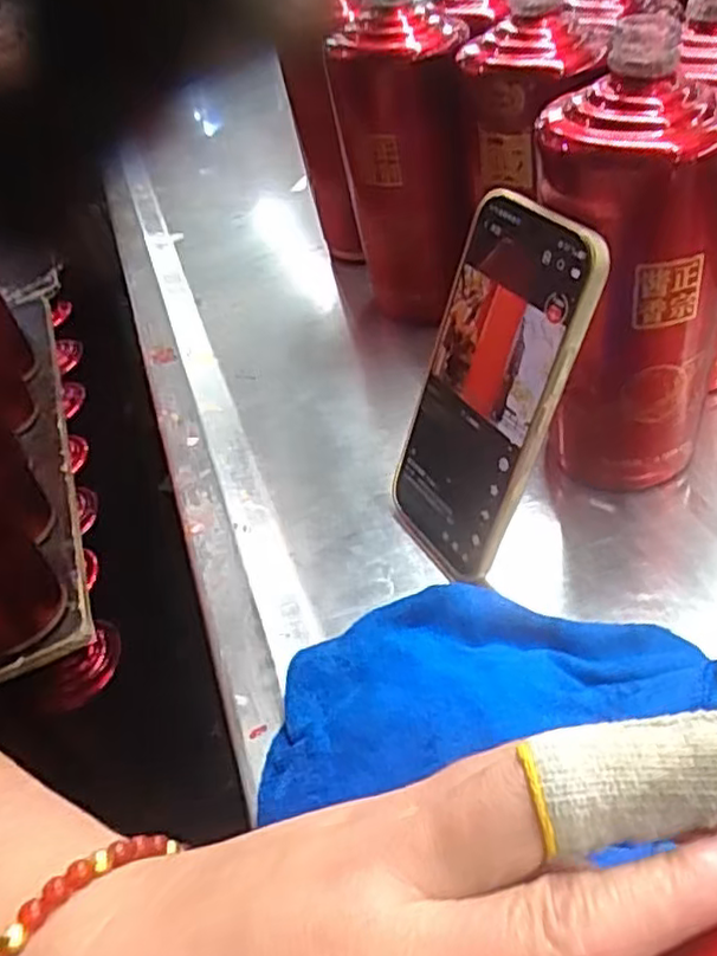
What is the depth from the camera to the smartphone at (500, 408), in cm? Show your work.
Opposite edges: (552, 210), (435, 565)
Real span across the view ~ 16.3 cm
Span in pixels = sqrt((552 - 435)**2 + (565 - 210)**2) = 374 px
Focal length ~ 770 px
Distance = focal length * real span / span in pixels = 770 * 16.3 / 374 = 33.6 cm
